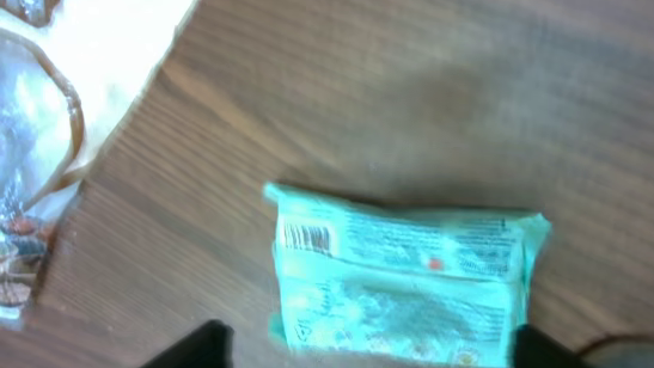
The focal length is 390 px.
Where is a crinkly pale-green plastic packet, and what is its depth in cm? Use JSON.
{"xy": [404, 280], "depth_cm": 17.2}
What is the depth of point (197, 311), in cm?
21.9
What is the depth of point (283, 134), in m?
0.191
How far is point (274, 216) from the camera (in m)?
0.200
